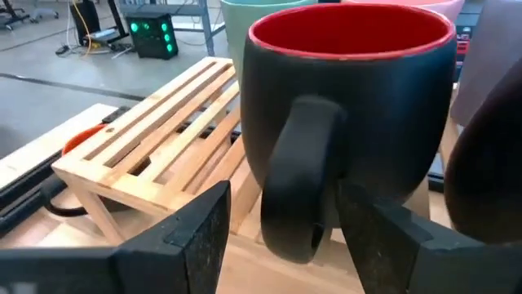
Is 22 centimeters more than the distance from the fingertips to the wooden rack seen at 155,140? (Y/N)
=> Y.
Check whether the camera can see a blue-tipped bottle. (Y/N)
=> N.
